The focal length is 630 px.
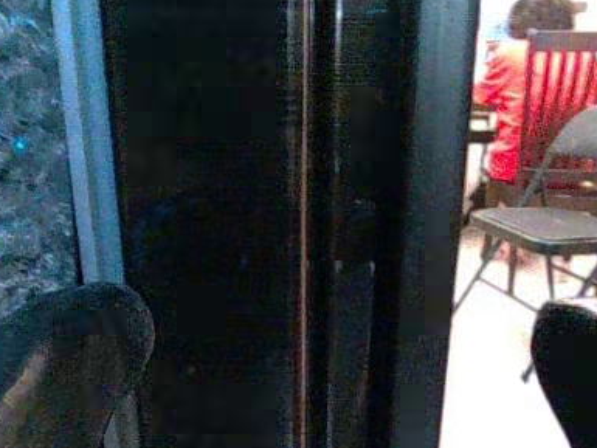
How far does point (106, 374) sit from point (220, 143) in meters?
0.047

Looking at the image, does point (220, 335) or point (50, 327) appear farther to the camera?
point (220, 335)

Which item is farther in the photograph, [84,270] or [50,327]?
[84,270]

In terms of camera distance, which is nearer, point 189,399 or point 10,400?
point 10,400

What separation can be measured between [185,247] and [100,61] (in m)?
0.037

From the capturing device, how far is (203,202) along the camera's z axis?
11.8 cm

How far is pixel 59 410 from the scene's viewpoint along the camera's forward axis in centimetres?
7.0

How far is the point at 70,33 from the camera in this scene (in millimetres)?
104

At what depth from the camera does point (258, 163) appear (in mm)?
118

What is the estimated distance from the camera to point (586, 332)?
9.0 cm

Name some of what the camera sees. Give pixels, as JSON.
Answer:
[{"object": "folding chair", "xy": [571, 220]}]

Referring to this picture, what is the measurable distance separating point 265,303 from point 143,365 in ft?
0.106

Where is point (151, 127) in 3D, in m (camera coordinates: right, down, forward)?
(-0.026, -0.017, 0.112)

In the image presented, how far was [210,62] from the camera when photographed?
0.110m

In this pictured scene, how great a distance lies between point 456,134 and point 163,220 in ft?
0.193

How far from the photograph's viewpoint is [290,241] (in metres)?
0.125

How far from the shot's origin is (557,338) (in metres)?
0.098

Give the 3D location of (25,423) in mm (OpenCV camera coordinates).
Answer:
(-28, 21, 63)
